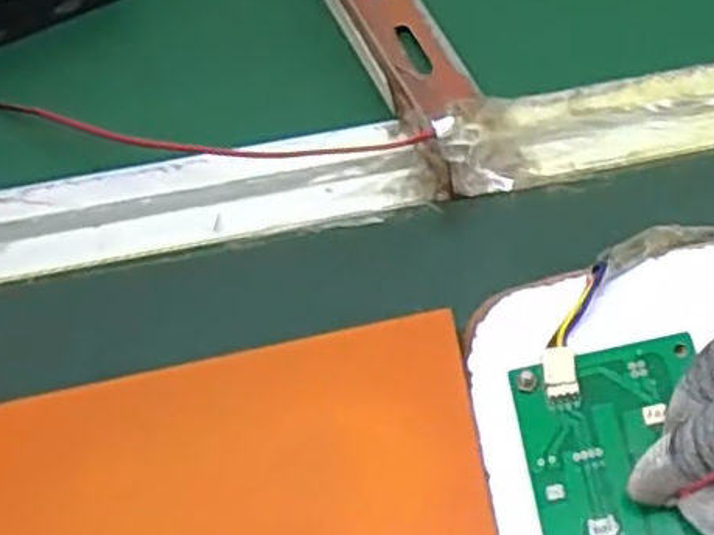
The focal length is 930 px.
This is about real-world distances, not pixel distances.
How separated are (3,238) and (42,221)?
15 mm

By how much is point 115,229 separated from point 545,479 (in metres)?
0.20

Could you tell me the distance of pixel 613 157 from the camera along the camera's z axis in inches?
14.63

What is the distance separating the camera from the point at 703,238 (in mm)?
330

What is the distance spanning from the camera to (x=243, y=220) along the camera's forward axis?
389mm

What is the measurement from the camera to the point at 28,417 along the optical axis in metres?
0.33

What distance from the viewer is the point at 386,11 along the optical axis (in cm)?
42.0

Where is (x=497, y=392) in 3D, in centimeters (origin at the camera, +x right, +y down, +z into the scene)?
(4.9, 4.2, 31.7)

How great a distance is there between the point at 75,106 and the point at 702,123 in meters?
0.29

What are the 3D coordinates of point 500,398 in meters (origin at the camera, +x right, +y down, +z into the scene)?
(0.049, 0.044, 0.316)

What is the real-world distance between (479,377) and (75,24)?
25.9 centimetres

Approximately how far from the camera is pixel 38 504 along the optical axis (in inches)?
12.54

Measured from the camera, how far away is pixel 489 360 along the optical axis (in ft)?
1.06

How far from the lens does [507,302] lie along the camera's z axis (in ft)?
1.09

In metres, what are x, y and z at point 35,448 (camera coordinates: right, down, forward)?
(-0.096, 0.055, 0.322)

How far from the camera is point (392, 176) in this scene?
15.08 inches

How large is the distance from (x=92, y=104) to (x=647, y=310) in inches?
11.45
